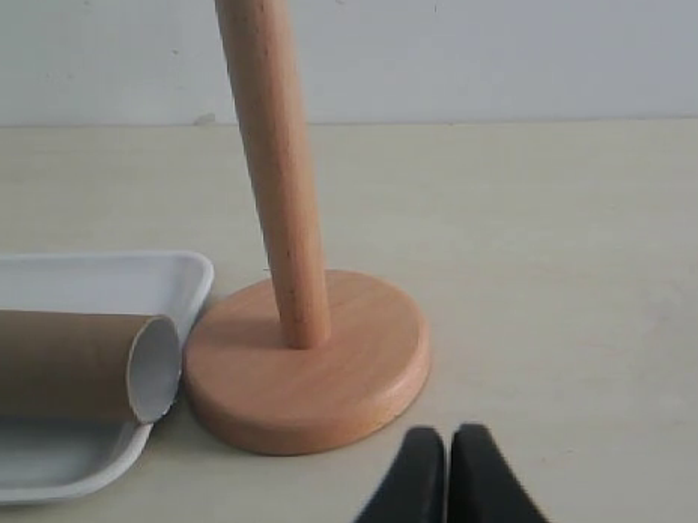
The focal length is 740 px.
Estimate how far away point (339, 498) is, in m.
0.33
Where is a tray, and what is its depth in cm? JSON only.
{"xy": [29, 462], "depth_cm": 34.7}
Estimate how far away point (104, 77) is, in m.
0.65
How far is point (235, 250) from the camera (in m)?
0.50
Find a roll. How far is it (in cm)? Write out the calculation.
Pixel: (59, 365)
Edges: (74, 417), (78, 314)
Size in pixels = √((78 − 74)² + (417 − 314)²) = 103 px
Real size ≈ 4.7 cm
Depth = focal length × real size ÷ size in pixels = 740 × 4.7 ÷ 103 = 33.8 cm
